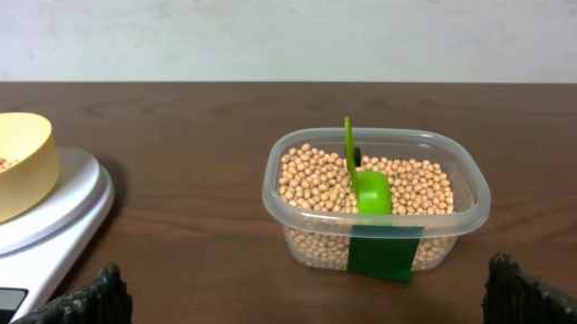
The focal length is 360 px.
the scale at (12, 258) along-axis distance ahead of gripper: 14 cm.
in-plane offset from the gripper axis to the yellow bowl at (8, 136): Left by 27 cm; down by 3 cm.
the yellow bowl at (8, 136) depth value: 32 cm.
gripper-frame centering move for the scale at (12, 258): Left by 22 cm; down by 10 cm.
